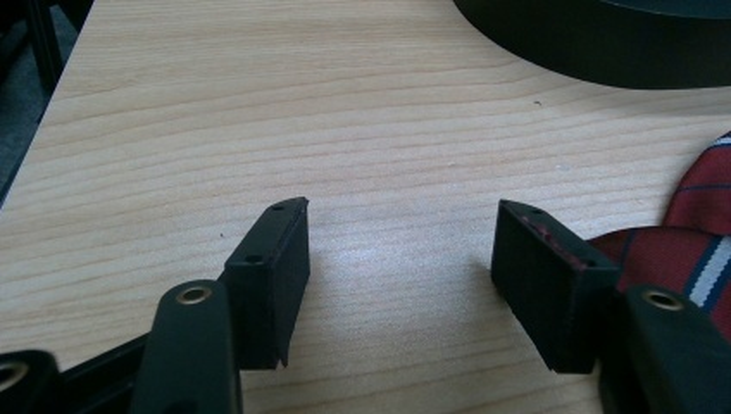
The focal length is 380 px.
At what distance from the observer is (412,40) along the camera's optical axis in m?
0.162

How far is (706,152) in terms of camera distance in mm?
124

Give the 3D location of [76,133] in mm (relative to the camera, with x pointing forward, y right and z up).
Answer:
(134, -104, 27)

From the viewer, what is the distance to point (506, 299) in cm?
10.0

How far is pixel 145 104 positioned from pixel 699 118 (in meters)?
0.209

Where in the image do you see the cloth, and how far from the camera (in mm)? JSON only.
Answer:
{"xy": [690, 233], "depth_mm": 105}

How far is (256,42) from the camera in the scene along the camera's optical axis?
161mm

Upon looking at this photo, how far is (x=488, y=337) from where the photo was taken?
0.100 m

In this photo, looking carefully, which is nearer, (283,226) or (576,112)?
(283,226)

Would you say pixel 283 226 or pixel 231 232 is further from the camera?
pixel 231 232

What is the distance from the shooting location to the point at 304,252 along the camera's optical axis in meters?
0.091

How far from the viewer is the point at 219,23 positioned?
167 mm

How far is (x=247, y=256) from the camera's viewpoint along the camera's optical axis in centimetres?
6.9

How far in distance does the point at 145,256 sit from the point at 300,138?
62 millimetres

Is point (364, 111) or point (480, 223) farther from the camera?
point (364, 111)

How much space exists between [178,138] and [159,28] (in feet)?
0.224

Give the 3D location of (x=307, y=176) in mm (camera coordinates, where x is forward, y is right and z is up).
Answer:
(125, -19, 10)
